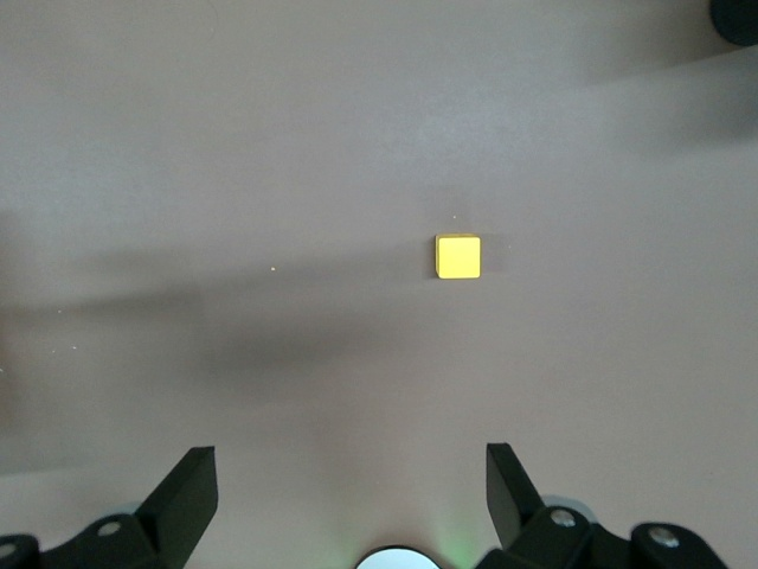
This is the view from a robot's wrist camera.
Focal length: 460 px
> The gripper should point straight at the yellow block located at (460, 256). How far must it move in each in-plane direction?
Roughly 108 mm right and 50 mm up.
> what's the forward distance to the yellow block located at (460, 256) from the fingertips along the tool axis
I'd say 391 mm.
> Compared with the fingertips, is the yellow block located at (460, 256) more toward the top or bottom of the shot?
The yellow block located at (460, 256) is nearer the top of the shot than the fingertips.
